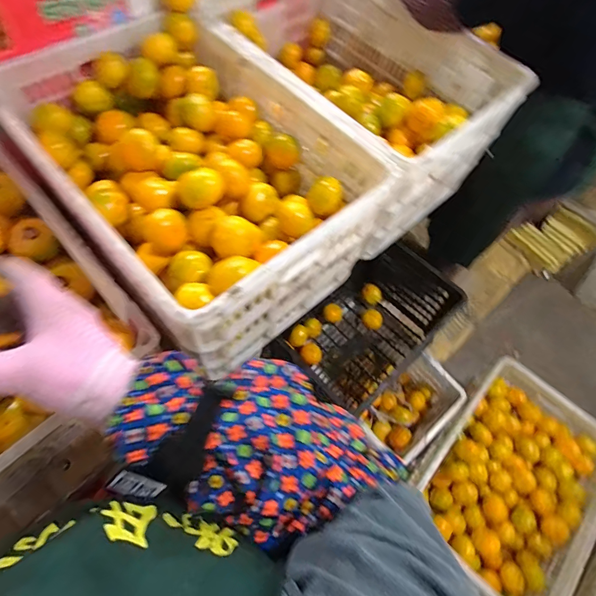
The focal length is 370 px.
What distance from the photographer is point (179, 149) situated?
0.698 metres

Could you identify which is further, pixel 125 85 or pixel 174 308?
pixel 125 85

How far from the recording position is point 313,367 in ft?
3.996

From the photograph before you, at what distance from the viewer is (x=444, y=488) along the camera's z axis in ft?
3.699

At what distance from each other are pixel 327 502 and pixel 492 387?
3.657 feet

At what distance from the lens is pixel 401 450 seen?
118.2cm

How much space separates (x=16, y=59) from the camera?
0.578 metres

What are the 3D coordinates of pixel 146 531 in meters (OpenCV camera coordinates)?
(-0.099, 0.151, 0.244)

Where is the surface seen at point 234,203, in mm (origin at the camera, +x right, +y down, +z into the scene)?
(-112, -168, 643)

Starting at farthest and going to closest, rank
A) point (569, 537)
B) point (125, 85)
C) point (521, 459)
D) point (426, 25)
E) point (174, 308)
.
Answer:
point (521, 459)
point (569, 537)
point (426, 25)
point (125, 85)
point (174, 308)

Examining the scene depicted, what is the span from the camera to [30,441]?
46.2 cm

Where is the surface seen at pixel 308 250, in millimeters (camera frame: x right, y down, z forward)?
(14, -67, 514)

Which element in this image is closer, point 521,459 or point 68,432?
point 68,432

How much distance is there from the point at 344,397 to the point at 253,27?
1.034m

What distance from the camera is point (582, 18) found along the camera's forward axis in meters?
0.693

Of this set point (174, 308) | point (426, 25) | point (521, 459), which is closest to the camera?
point (174, 308)

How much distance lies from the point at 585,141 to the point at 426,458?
91.8 cm

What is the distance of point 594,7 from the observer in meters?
0.676

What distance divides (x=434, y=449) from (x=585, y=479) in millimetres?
438

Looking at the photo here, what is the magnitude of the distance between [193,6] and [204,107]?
236 millimetres

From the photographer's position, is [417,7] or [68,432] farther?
[417,7]

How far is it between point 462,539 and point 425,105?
1.126 m

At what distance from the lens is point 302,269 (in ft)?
1.876
